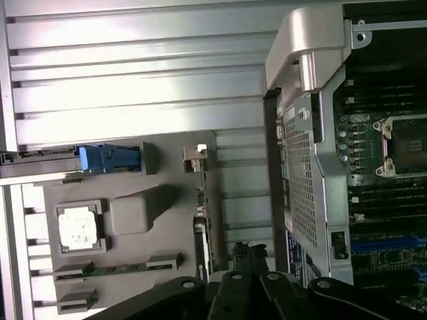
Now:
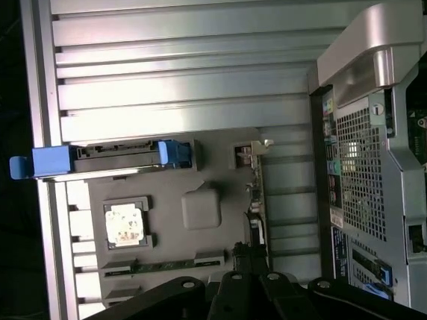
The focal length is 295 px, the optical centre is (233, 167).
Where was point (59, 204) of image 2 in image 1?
[14, 207]
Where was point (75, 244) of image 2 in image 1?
[31, 247]
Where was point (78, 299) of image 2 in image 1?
[34, 302]
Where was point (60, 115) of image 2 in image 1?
[16, 118]
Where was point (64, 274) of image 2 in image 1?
[20, 277]
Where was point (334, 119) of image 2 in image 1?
[283, 123]
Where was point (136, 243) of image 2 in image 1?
[90, 246]
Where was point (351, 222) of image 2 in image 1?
[296, 226]
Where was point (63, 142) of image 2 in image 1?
[18, 145]
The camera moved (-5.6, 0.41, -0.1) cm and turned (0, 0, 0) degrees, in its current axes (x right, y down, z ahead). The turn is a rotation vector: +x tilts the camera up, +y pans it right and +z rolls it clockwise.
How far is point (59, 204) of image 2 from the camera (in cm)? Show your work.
Match in image 1: (14, 207)
Lens distortion: small
Without the rotation = (14, 207) rotated by (0, 0, 0) degrees = (14, 207)
Parallax in x = 14 - 59 = -45 px
Pixels from centre = 14 - 233 = -219 px
Depth = (focal length × move right - pixels from centre × move ahead) / parallax = (295 × (-5.6) - (-219) × (-0.1)) / (-45) = (-1652 - 21.9) / (-45) = -1673.9 / (-45) = 37.2 cm
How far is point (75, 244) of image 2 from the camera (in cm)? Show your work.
Match in image 1: (31, 247)
Lens distortion: small
Without the rotation = (31, 247) rotated by (0, 0, 0) degrees = (31, 247)
Parallax in x = 31 - 75 = -44 px
Pixels from centre = 31 - 233 = -202 px
Depth = (focal length × move right - pixels from centre × move ahead) / parallax = (295 × (-5.6) - (-202) × (-0.1)) / (-44) = (-1652 - 20.2) / (-44) = -1672.2 / (-44) = 38.0 cm
